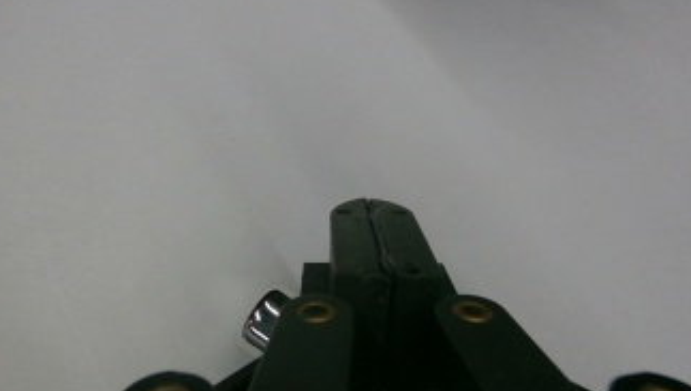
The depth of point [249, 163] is 14.7 centimetres.
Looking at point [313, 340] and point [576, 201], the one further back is point [576, 201].
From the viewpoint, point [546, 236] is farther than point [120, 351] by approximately 3.5 centimetres.
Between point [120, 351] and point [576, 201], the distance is 14.8 centimetres.
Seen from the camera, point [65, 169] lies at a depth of 13.6 centimetres.
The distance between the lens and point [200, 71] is 15.8 centimetres.
